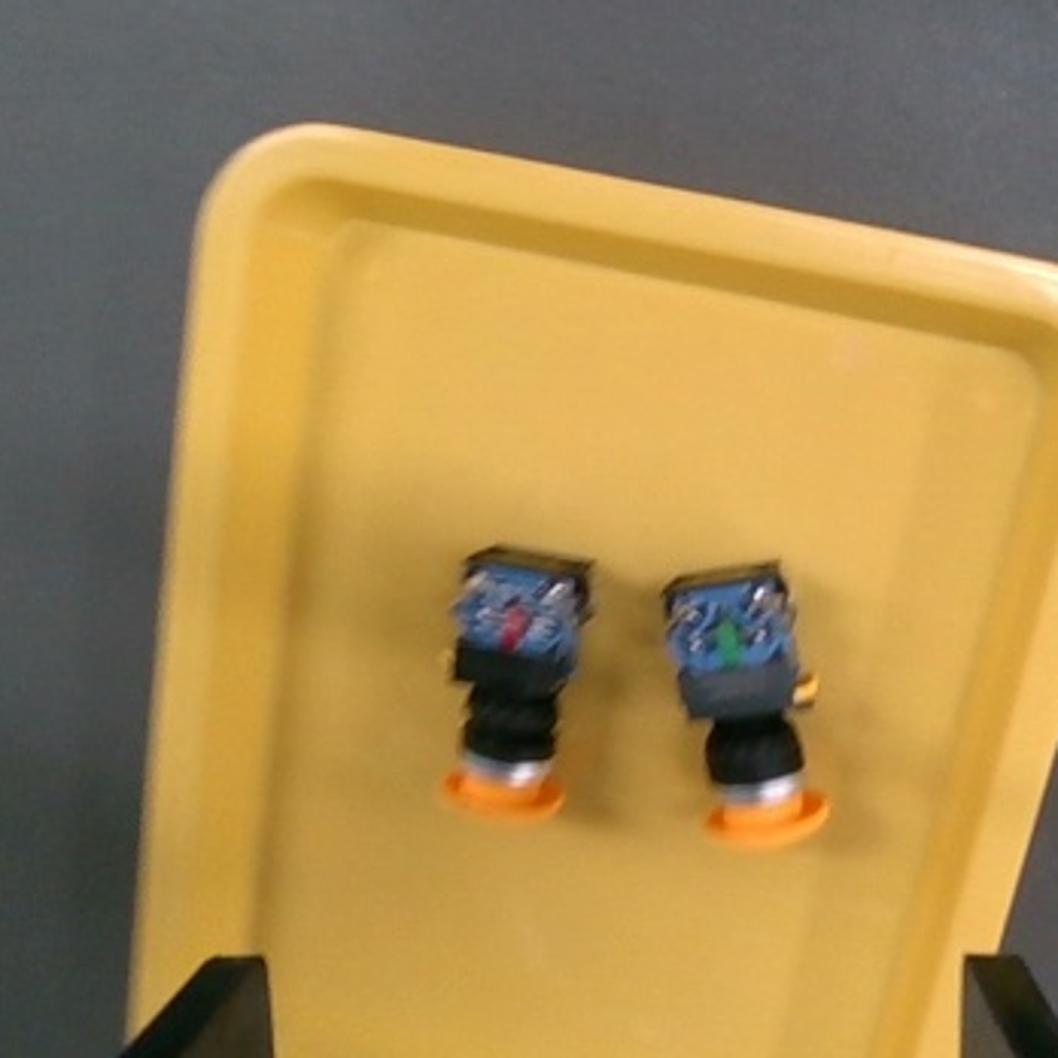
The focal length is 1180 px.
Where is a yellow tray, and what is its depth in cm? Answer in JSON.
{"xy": [606, 1035], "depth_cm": 40.1}
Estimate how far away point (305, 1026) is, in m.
0.419
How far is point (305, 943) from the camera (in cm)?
41.2
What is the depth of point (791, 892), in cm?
38.0
